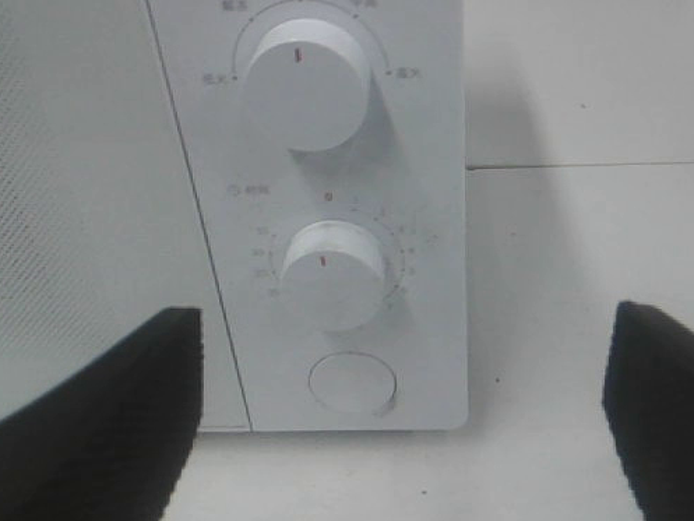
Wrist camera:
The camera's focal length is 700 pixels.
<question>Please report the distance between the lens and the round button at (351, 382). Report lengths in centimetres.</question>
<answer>28.3 cm.</answer>
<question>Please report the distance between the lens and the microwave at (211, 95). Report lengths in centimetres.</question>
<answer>22.2 cm.</answer>
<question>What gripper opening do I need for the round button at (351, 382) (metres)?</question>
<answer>0.035 m.</answer>
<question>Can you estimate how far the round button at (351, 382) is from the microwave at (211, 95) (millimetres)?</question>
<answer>131 mm.</answer>
